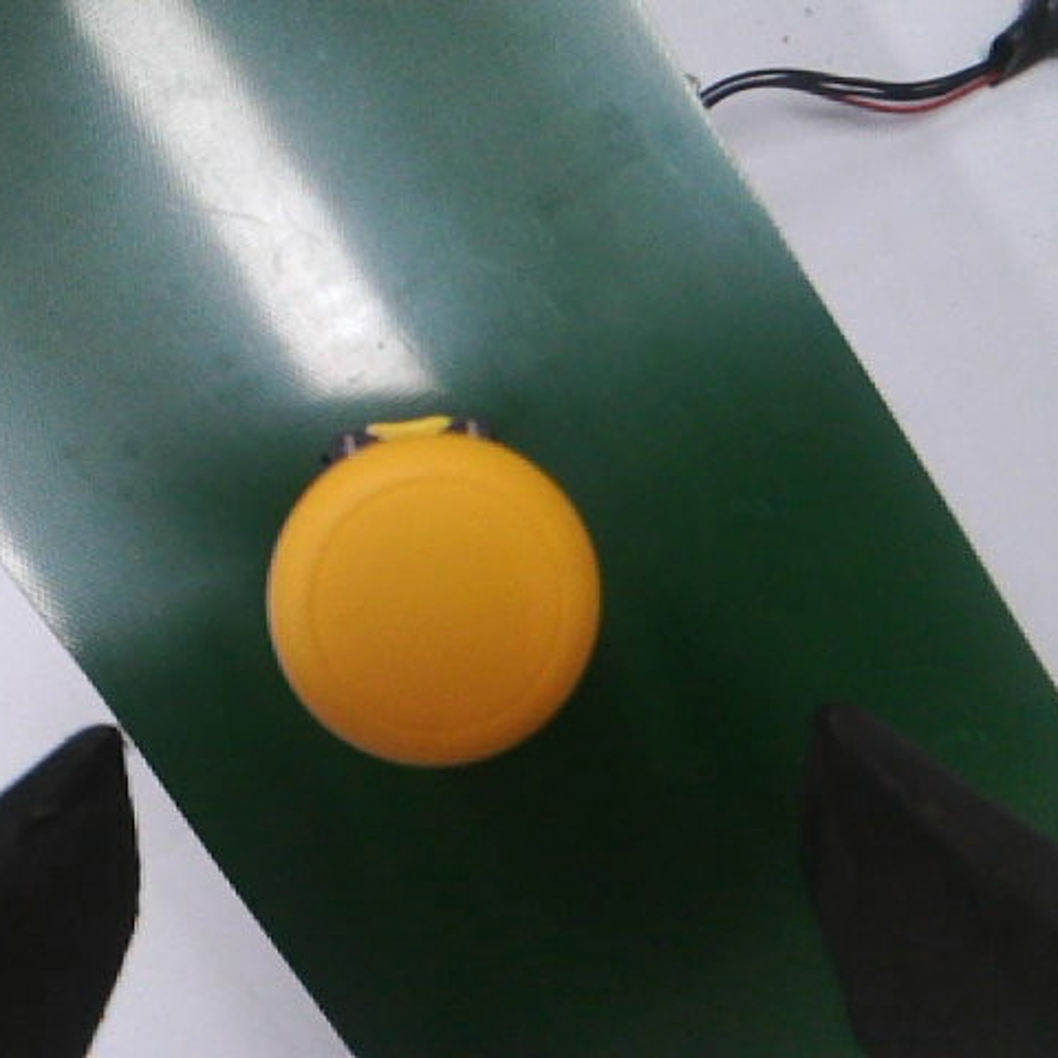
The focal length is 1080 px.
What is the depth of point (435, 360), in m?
0.196
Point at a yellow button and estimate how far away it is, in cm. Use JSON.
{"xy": [433, 574], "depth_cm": 14.0}
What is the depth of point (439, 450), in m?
0.143
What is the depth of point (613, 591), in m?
0.201
